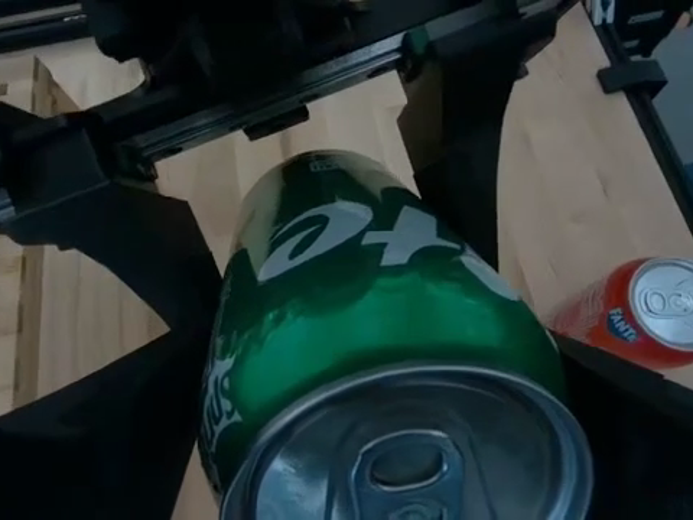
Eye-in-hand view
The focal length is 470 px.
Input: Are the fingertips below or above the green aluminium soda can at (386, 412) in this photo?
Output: The fingertips appear above the green aluminium soda can at (386, 412) in the photo.
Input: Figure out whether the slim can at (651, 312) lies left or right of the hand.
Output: Hmm, right.
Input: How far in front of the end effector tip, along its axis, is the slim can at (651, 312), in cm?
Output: 13.8 cm or so.
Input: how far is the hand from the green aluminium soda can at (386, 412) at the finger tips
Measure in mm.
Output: Something like 43 mm.
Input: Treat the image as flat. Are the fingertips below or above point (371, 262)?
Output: The fingertips appear below point (371, 262) in the image.
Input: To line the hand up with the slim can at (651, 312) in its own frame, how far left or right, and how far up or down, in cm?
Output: It's 16.9 cm right and 5.8 cm down in the gripper's frame.
